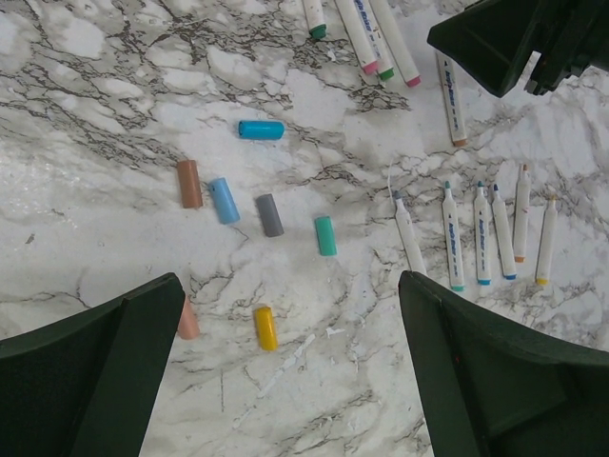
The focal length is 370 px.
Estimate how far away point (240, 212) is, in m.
0.27
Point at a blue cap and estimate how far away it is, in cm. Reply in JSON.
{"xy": [250, 129], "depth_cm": 25.6}
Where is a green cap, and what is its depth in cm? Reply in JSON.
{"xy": [318, 32], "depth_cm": 27.8}
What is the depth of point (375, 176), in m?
0.32
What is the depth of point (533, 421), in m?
0.07
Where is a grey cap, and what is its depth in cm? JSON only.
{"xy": [265, 202], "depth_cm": 26.8}
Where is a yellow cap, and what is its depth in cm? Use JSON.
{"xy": [265, 324], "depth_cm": 27.3}
